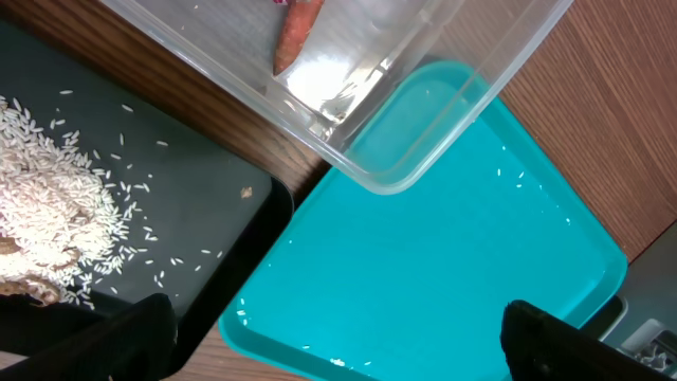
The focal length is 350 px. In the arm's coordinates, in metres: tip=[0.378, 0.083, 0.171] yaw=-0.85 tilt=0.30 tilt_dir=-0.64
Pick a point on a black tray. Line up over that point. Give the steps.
Black tray: pixel (159, 212)
Where the gripper would land: (269, 148)
Error right in the image ≈ -0.081 m
Error up in the image ≈ -0.041 m
Image right, in the arm's axes = (cos(yaw), sin(yaw)) = (cos(-0.85), sin(-0.85)) = (0.660, -0.751)
Image up, in the arm's axes = (-sin(yaw), cos(yaw)) = (0.751, 0.660)
Move = error right * image right + error up * image up = -0.081 * (0.660, -0.751) + (-0.041) * (0.751, 0.660) = (-0.084, 0.034) m
Goal = tip + move = (0.378, 0.083) + (-0.084, 0.034) = (0.294, 0.117) m
Length of the move = sqrt((-0.084)^2 + 0.034^2) = 0.091 m
Lined up to begin with (within 0.02 m)? 0.091 >= 0.02, so no
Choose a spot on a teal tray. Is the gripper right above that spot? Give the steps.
Teal tray: pixel (444, 265)
Where the gripper would land: (269, 148)
Error right in the image ≈ 0.164 m
Error up in the image ≈ -0.132 m
Image right, in the arm's axes = (cos(yaw), sin(yaw)) = (cos(-0.85), sin(-0.85)) = (0.660, -0.751)
Image up, in the arm's axes = (-sin(yaw), cos(yaw)) = (0.751, 0.660)
Move = error right * image right + error up * image up = 0.164 * (0.660, -0.751) + (-0.132) * (0.751, 0.660) = (0.009, -0.210) m
Goal = tip + move = (0.378, 0.083) + (0.009, -0.210) = (0.387, -0.127) m
Length of the move = sqrt(0.009^2 + (-0.210)^2) = 0.210 m
Lined up (within 0.02 m)? 0.210 >= 0.02, so no
